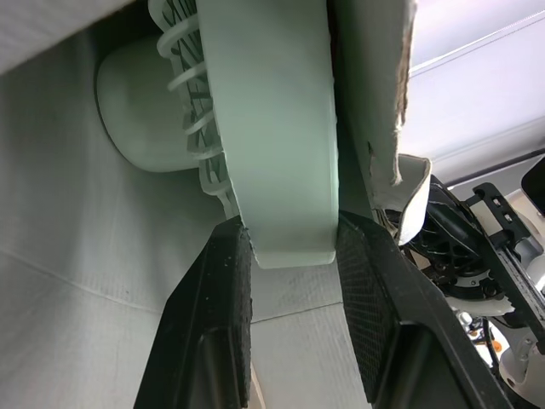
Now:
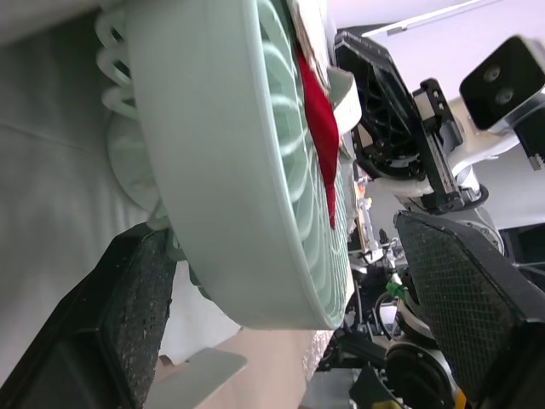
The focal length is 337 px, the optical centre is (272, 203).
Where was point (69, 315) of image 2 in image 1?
on the gripper
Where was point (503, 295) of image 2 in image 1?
on the gripper
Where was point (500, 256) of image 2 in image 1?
on the gripper
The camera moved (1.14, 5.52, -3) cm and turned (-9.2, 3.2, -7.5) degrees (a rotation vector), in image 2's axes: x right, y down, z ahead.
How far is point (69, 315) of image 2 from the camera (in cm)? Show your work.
In image 1: it moves with the camera, so can't triangulate
Depth by eye ~ 5.8 cm
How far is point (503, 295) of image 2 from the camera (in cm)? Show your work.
In image 1: it moves with the camera, so can't triangulate
Depth by eye ~ 5.8 cm
